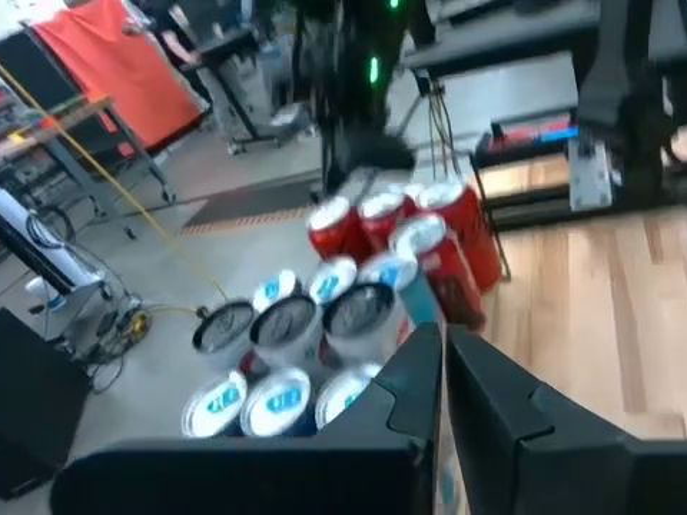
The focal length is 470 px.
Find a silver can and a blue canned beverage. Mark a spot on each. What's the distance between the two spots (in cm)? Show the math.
Silver can: pixel (216, 401), depth ≈ 32.6 cm
Blue canned beverage: pixel (391, 269), depth ≈ 36.8 cm
Difference across the image ≈ 15.3 cm
Depth difference = 36.8 - 32.6 = 4.2 cm
Straight-line distance = √(difference across the image² + depth difference²) = √(15.3² + 4.2²) = 15.9 cm
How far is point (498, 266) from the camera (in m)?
0.50
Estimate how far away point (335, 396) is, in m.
0.29
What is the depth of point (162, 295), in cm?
282.9
